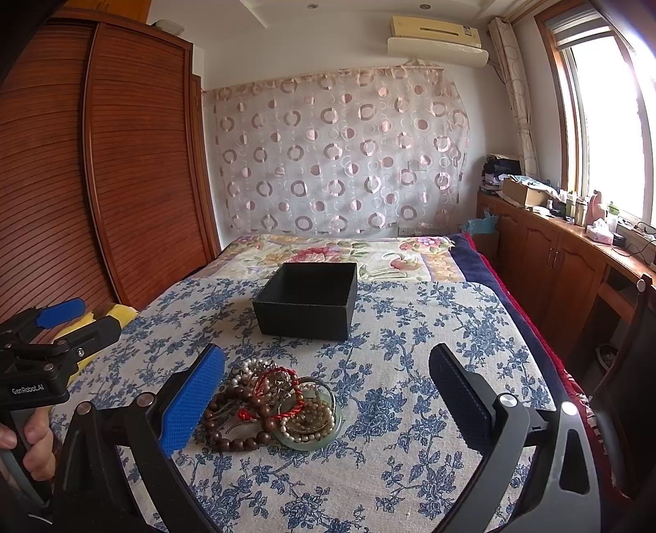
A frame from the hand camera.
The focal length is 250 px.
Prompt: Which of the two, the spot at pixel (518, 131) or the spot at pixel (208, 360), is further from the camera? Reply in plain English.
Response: The spot at pixel (518, 131) is deeper.

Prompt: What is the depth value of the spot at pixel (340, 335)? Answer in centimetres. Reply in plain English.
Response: 32.5 centimeters.

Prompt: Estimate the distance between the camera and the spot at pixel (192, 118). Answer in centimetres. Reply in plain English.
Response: Its depth is about 111.2 centimeters.

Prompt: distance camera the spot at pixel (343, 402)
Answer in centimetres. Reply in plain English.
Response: 24.2 centimeters.

